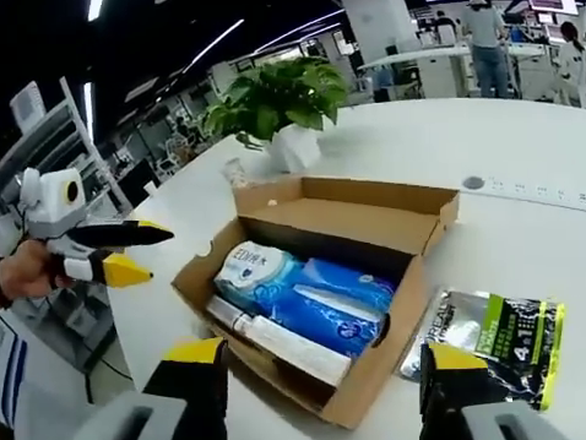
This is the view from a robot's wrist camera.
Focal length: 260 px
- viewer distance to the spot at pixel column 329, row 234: 27.7 centimeters
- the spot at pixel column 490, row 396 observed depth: 4.2 centimeters
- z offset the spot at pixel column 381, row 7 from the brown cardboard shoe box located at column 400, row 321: 323.8 centimeters
